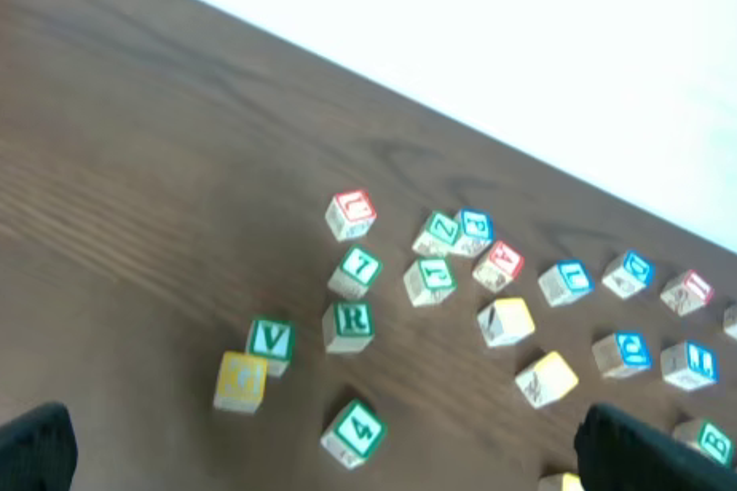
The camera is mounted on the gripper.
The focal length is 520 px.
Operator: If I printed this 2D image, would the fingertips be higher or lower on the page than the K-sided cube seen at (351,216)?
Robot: Lower.
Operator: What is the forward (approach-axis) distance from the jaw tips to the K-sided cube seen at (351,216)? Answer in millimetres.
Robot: Around 338 millimetres.
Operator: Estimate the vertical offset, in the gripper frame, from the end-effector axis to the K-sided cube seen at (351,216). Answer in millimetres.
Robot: Down by 95 millimetres.
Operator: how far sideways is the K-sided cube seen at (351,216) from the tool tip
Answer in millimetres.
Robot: Right by 26 millimetres.
